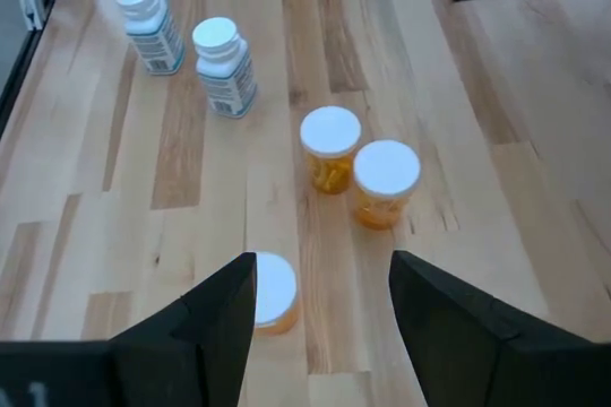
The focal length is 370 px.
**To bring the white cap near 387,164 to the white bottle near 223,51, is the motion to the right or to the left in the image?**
Left.

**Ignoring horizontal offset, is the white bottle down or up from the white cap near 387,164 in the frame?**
Up.

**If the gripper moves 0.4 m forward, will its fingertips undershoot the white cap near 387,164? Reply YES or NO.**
NO.

